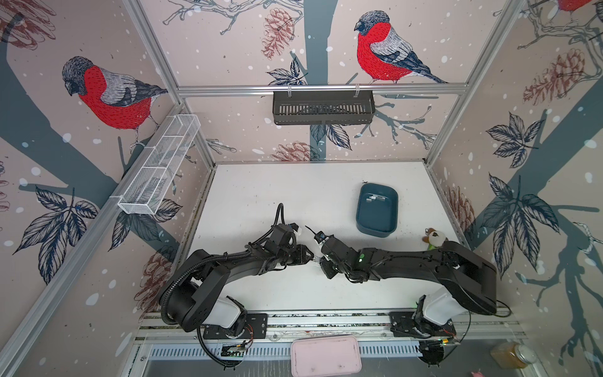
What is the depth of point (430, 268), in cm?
47.9
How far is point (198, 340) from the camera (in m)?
0.708
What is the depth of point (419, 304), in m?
0.693
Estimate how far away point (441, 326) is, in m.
0.617
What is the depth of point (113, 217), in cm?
62.0
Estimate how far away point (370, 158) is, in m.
1.278
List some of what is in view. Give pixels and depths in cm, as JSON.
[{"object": "aluminium base rail", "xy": [384, 334], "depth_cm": 73.0}, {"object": "teal plastic tray", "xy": [377, 206], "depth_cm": 104.8}]
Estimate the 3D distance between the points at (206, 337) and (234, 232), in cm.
37.1
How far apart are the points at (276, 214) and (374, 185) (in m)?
0.523
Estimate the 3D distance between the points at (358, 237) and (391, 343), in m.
0.370
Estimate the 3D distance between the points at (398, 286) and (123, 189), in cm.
94.9
